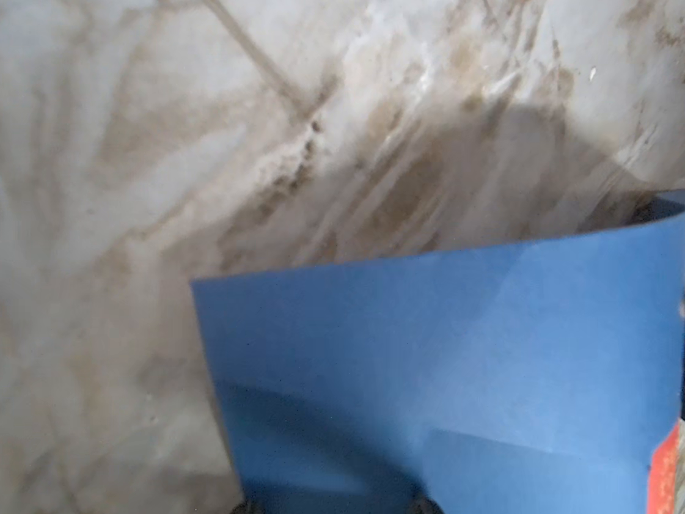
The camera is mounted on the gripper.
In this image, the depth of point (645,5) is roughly 13.0 cm.
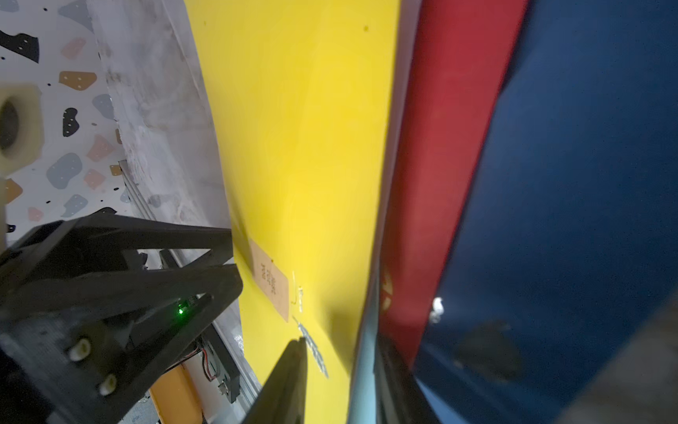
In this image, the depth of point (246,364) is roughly 25.6 cm.
